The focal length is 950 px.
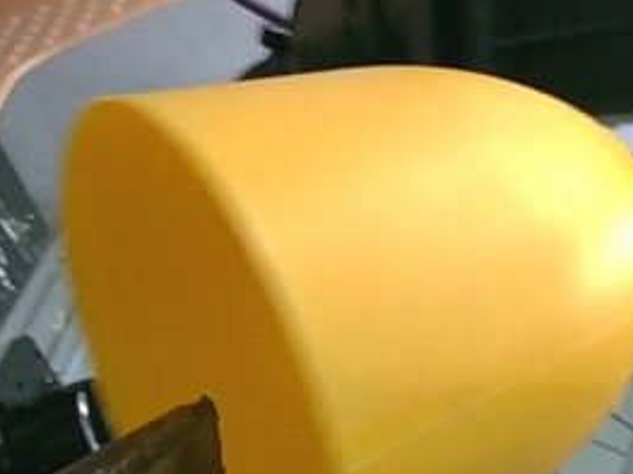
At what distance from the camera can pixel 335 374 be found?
112mm

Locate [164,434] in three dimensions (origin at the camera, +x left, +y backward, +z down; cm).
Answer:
(2.0, -13.2, 2.7)

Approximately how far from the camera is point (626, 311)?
0.498ft

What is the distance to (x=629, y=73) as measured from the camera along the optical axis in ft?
0.80

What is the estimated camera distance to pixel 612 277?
0.491 feet

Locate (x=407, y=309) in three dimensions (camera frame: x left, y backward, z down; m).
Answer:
(-0.012, -0.118, 0.009)

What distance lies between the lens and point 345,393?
0.11 m

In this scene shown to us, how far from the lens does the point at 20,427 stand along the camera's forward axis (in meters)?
0.56

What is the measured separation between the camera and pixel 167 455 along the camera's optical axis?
129mm

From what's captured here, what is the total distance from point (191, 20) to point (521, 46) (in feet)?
1.77

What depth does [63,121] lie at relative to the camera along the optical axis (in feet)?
2.64

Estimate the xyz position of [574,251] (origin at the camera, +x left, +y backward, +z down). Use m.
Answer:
(-0.040, -0.145, 0.002)

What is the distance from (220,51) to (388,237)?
68.4 cm

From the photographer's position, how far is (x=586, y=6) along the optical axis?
25.3cm

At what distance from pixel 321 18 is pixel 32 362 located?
1.271 feet
